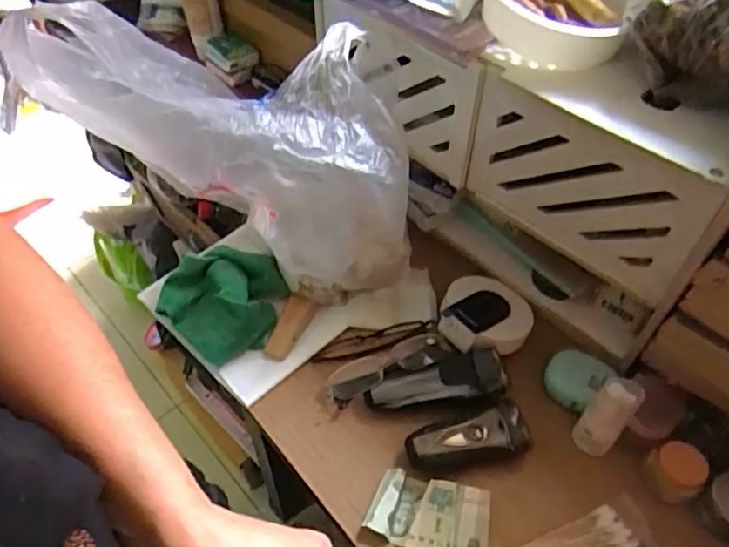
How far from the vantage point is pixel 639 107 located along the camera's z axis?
498 mm

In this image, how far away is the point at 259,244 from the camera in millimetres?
784

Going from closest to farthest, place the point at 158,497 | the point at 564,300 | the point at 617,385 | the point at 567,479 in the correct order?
the point at 158,497, the point at 617,385, the point at 567,479, the point at 564,300

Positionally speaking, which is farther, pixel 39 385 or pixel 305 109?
pixel 305 109

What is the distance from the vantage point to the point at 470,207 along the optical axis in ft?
2.298

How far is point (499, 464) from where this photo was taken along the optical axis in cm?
55.6

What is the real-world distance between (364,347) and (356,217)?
0.156 m

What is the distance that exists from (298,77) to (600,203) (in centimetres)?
29.0

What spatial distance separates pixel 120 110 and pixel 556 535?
0.551m

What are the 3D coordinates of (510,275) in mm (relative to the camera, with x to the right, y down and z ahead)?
(168, 3, 678)

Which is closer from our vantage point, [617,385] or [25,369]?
[25,369]

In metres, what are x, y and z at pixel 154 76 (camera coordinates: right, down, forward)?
(-0.201, -0.189, 0.562)

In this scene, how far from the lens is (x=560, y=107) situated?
494mm

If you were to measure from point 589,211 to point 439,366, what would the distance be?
0.701ft

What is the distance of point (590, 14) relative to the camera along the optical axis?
53.6 centimetres

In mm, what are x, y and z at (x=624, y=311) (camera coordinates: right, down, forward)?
(272, 40, 622)

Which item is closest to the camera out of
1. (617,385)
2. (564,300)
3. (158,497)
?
(158,497)

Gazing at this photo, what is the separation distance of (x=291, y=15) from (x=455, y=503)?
62.7 cm

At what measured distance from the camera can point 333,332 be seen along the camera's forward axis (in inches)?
26.12

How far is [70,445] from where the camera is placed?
0.309 meters

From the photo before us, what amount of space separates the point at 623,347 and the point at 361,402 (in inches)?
11.01

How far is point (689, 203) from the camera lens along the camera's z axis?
46.0cm

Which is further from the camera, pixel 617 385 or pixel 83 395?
pixel 617 385
